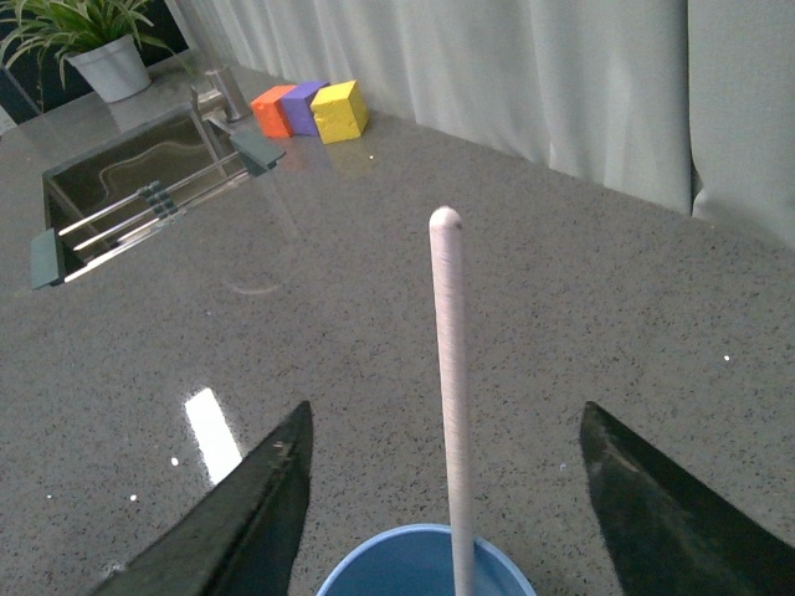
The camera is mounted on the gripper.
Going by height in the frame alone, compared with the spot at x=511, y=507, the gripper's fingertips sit higher.
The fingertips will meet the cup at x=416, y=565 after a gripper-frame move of 0.0 cm left, 13.3 cm down and 5.0 cm forward.
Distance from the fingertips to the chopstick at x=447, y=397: 3.7 cm.
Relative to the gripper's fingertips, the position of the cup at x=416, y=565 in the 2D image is lower.
